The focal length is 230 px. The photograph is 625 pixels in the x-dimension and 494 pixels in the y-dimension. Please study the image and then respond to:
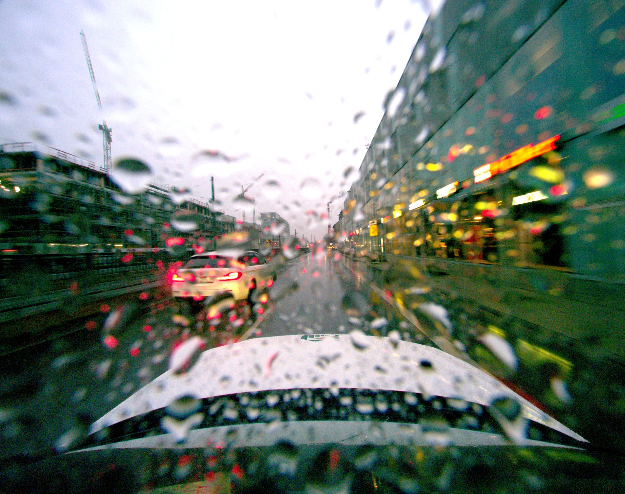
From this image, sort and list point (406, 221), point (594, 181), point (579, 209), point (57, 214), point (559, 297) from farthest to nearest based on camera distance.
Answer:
point (57, 214) > point (406, 221) > point (579, 209) > point (594, 181) > point (559, 297)

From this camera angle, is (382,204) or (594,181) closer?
(594,181)

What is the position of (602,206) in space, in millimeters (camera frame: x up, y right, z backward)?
(1156, 8525, -6969)

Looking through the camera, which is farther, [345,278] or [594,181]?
[345,278]

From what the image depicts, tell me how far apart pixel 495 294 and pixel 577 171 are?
5.37 meters

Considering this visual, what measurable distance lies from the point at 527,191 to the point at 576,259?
309cm

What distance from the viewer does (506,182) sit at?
6134 mm

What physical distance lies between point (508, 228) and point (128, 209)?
239 feet

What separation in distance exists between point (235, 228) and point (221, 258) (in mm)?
27735

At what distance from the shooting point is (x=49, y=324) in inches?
163

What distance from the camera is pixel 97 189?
39.3 feet

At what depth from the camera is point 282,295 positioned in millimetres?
7383

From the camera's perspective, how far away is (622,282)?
6.57 metres

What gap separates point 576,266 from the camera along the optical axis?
7.79 m

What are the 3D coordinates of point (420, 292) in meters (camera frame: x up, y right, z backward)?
(-1.44, 3.20, -7.23)

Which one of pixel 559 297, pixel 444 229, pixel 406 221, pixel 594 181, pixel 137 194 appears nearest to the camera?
pixel 559 297

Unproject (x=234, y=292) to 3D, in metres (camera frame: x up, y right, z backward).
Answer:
(-1.04, -1.83, -5.20)

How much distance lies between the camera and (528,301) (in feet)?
18.2

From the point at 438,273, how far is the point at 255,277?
845 centimetres

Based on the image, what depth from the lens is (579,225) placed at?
763 cm

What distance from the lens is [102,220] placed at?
5109 cm

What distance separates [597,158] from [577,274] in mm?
3590

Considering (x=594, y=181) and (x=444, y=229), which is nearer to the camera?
(x=594, y=181)
